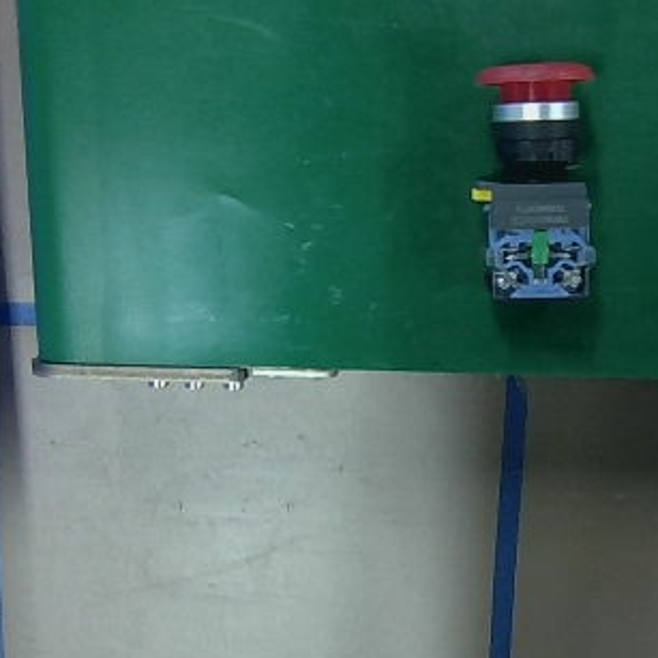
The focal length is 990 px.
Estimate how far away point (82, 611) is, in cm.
46.8
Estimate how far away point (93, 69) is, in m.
0.35
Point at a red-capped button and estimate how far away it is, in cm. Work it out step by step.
Pixel: (524, 82)
Opposite edges: (479, 82), (577, 82)
Size in the image = 577 − 479 = 98 px
Physical size ≈ 3.4 cm
Distance from the camera = focal length × physical size / size in the image = 990 × 3.4 / 98 = 34.3 cm
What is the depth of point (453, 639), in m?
0.47
